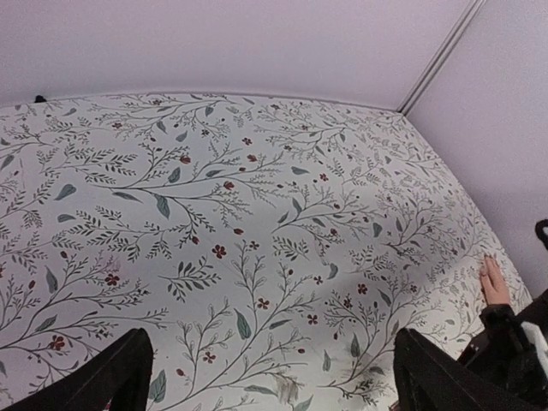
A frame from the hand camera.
For the spot at pixel (518, 192) and the spot at pixel (348, 220), how much farther from the camera is the first? Use mm. ~150 mm
Camera distance of the spot at pixel (225, 355)? Use mm. ~263 mm
Farther one, the spot at pixel (514, 140) or the spot at pixel (436, 294)? the spot at pixel (514, 140)
For this image, determine the depth of the spot at pixel (168, 64). Use mm. ~467 mm
what depth is the spot at pixel (243, 78) at
Use mm. ~564 mm
Measure the spot at pixel (436, 294) to the spot at pixel (168, 64), straight line. Use mm. ~612 mm
